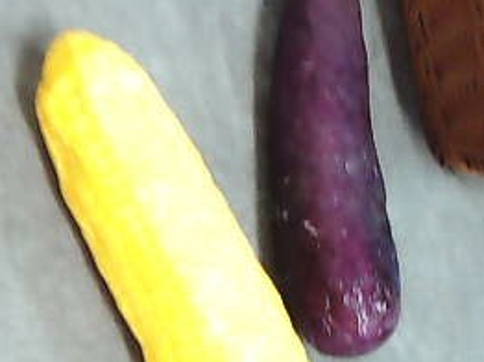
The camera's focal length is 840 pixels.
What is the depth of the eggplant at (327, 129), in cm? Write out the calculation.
Real size ~ 3.8 cm
Edges: (265, 137), (372, 124)
Size in the image = sqrt((372 - 265)**2 + (137 - 124)**2) = 108 px
Depth = focal length * real size / size in the image = 840 * 3.8 / 108 = 29.6 cm
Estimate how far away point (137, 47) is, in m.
0.272
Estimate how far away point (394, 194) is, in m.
0.361
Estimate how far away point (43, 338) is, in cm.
23.1
